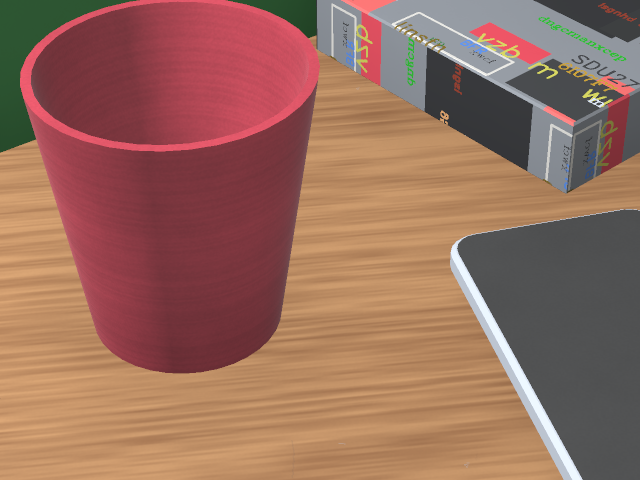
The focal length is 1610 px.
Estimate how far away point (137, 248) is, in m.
0.445
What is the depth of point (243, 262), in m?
0.456
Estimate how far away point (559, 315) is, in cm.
48.9
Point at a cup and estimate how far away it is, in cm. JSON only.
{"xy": [176, 210], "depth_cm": 43.4}
